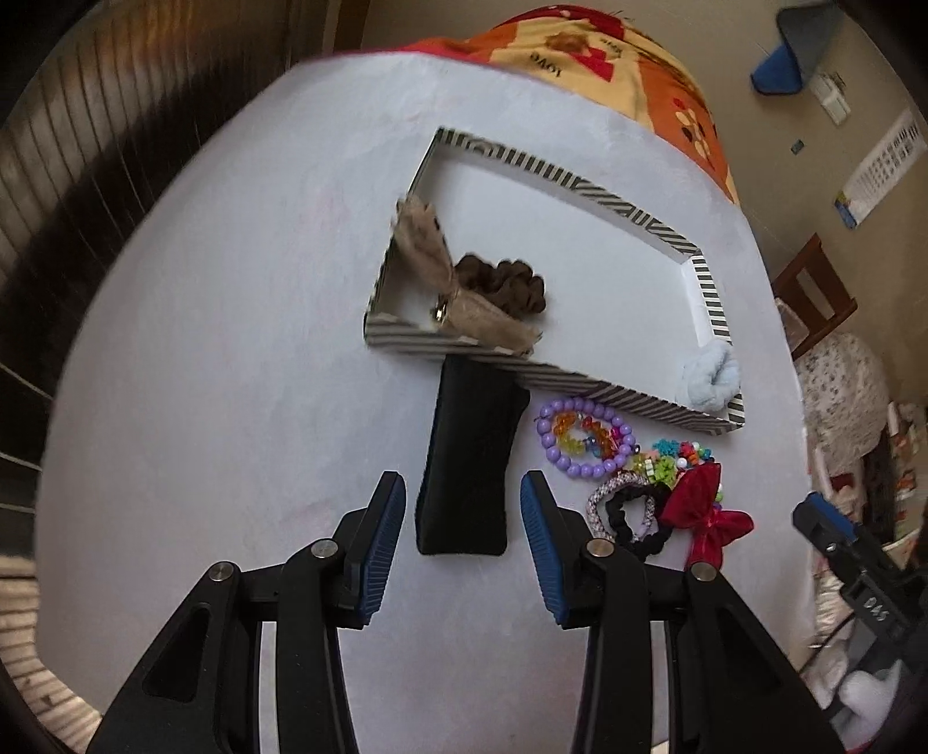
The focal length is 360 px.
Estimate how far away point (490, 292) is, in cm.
22.6
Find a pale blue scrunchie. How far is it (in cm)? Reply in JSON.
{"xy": [711, 377], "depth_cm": 24.5}
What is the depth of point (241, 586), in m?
0.063
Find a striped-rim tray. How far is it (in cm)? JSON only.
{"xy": [633, 215], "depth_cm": 32.1}
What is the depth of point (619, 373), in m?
0.264
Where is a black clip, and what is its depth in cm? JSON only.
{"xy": [467, 464], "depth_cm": 17.7}
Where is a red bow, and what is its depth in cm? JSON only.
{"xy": [705, 511], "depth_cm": 21.7}
